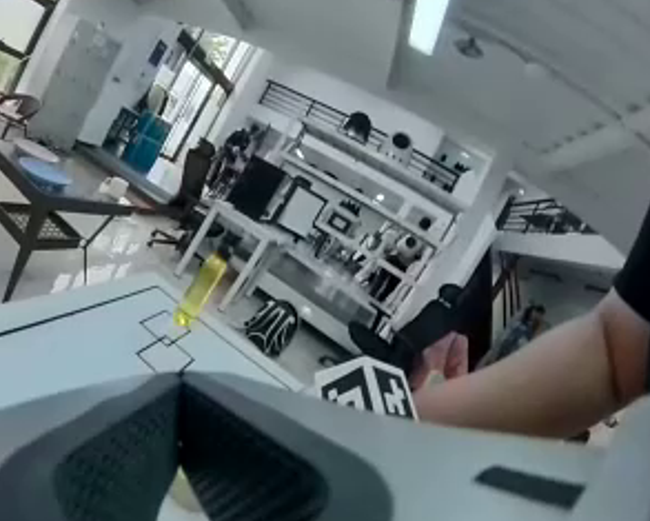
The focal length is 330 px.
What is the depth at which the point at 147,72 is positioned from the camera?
422.4 centimetres

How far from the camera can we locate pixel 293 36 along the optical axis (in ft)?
12.040

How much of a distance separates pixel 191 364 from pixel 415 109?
3867 millimetres

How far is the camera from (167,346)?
0.513 meters

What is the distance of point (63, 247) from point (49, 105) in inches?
121.83

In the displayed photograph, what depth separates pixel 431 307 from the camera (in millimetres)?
3135

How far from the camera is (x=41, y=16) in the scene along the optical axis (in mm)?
2440

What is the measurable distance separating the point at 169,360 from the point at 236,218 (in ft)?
7.290

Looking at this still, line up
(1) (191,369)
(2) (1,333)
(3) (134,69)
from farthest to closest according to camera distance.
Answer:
(3) (134,69)
(1) (191,369)
(2) (1,333)

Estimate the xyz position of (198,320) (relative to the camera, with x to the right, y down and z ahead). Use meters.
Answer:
(-0.249, 0.130, 0.659)

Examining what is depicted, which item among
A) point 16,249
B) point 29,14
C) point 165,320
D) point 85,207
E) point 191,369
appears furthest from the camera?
point 29,14

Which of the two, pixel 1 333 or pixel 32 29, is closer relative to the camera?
pixel 1 333

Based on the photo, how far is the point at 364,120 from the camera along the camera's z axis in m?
3.559

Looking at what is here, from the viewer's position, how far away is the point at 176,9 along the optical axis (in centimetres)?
358.3

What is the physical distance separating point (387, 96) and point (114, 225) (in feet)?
10.674

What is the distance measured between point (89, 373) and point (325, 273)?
3.135 meters

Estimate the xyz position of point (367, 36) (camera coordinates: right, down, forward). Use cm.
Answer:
(57.9, -217.7, 310.9)

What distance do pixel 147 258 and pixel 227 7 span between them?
9.750ft

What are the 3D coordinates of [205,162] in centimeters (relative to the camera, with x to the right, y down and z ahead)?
(-106.9, -91.5, 291.0)

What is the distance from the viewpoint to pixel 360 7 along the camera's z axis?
2.644m

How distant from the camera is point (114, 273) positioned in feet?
6.642

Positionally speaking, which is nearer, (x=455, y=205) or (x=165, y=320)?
(x=165, y=320)

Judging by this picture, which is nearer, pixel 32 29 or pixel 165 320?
pixel 165 320
